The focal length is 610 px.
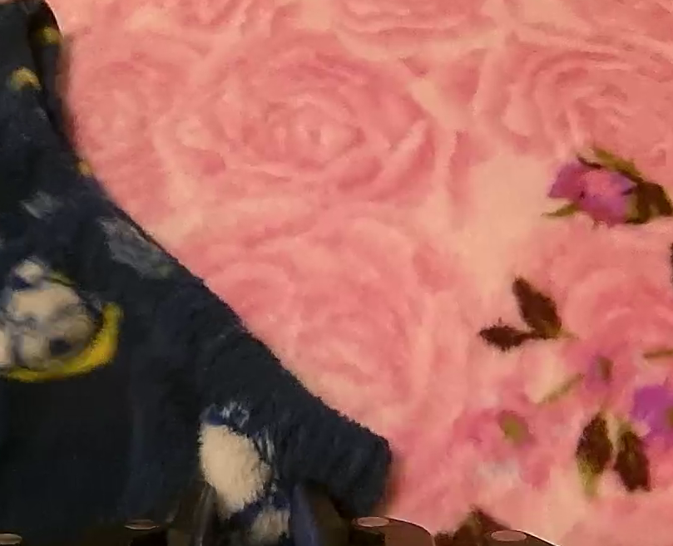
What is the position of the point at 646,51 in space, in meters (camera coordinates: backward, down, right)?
(-0.281, -0.118, 0.164)

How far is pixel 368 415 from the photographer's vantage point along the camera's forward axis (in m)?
0.193

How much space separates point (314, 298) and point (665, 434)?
13.0 centimetres

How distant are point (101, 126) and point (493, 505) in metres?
0.233

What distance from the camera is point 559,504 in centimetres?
17.3

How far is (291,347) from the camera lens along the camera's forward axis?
8.15 inches

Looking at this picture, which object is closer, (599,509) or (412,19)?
(599,509)

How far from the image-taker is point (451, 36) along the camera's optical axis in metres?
0.289

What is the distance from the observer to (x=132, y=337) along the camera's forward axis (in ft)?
0.629

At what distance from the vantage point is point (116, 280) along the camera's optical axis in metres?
0.202

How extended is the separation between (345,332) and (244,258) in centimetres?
4.8

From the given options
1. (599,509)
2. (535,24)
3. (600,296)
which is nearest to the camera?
(599,509)

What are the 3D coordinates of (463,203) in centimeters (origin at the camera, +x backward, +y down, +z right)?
(-23.4, -2.7, 4.9)

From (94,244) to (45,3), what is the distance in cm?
17.9

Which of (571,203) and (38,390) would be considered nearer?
(38,390)

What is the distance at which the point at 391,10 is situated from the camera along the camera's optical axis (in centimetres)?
30.3

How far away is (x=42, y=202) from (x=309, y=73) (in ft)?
0.439

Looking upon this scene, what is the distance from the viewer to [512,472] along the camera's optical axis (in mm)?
179

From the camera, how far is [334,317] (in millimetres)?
212

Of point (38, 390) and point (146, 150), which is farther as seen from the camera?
point (146, 150)

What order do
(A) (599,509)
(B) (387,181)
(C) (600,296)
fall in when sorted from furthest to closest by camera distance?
(B) (387,181)
(C) (600,296)
(A) (599,509)

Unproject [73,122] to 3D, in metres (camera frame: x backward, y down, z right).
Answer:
(-0.279, -0.077, -0.125)
